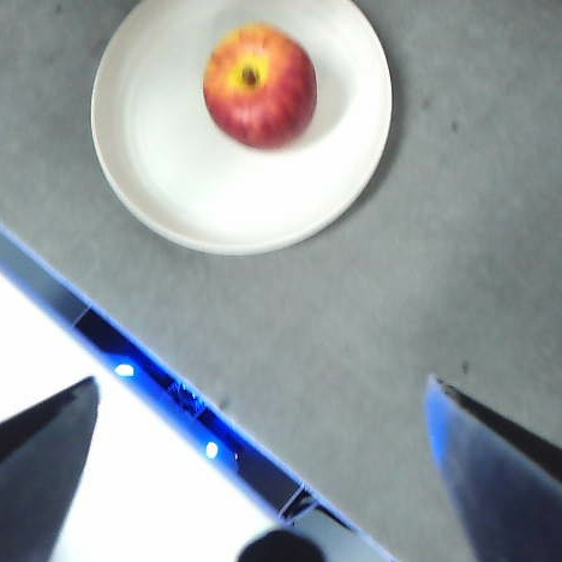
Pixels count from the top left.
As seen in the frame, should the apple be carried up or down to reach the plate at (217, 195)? down
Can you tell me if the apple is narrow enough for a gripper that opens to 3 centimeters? nope
